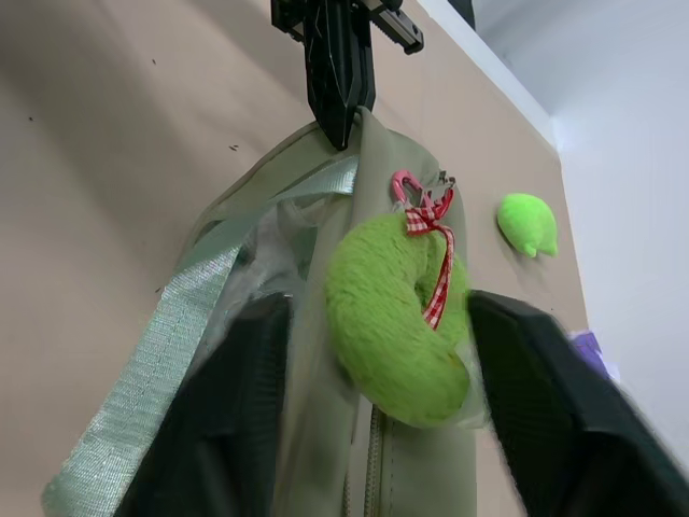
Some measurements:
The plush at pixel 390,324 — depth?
The camera is 10.0 centimetres from the plush at pixel 390,324.
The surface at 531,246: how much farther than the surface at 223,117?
21.2 centimetres, approximately.
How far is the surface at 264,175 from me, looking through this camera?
Somewhere near 23.5 centimetres.
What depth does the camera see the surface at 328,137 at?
Roughly 19.9 centimetres from the viewpoint.
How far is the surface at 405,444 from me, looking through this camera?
Roughly 11.6 centimetres.
